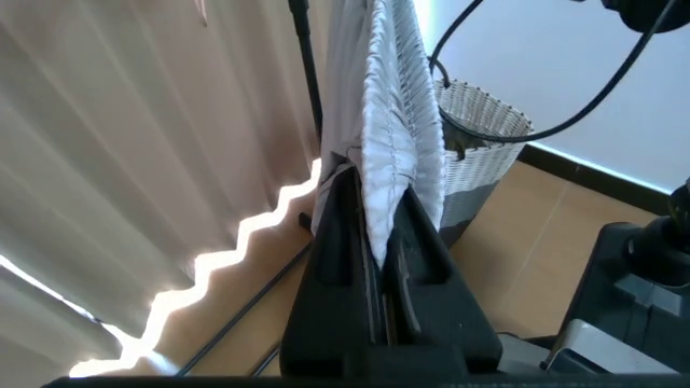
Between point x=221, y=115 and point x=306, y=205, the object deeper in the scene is point x=306, y=205.
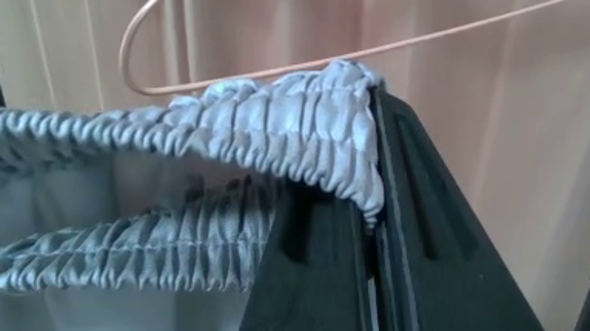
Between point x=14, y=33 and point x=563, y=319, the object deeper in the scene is point x=14, y=33.
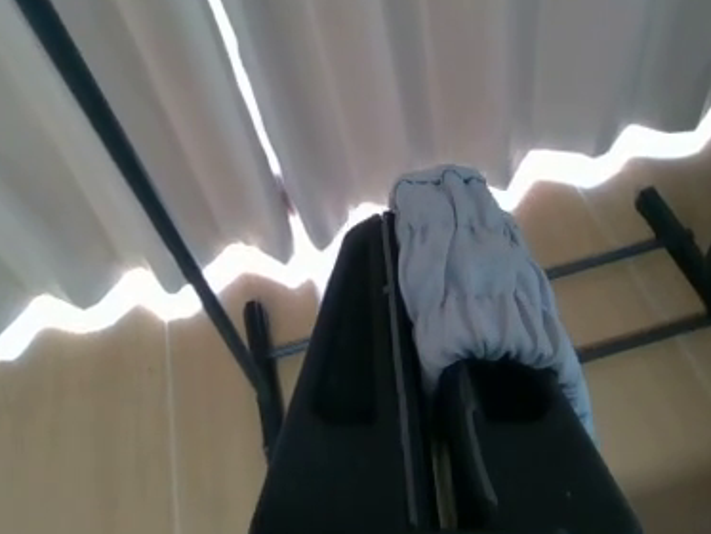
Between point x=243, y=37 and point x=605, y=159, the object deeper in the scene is point x=605, y=159.
